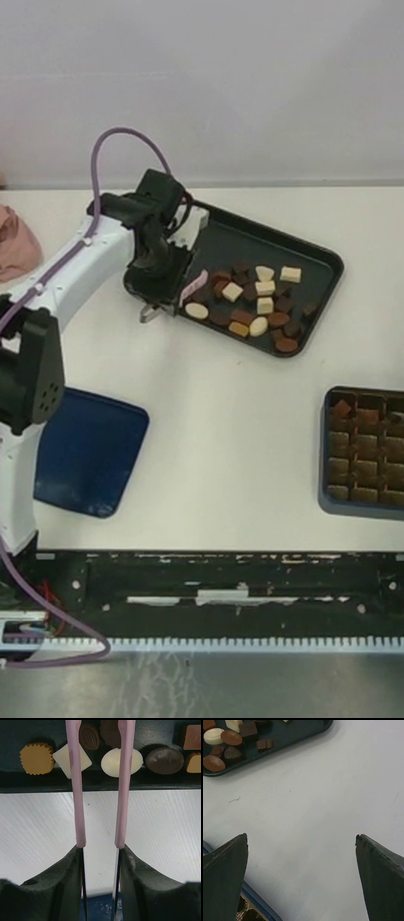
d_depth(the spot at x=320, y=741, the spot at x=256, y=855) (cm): 6.4
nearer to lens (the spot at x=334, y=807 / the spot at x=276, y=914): spot at x=276, y=914
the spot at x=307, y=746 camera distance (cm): 37.6
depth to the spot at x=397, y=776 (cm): 35.4
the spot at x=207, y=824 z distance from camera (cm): 33.3
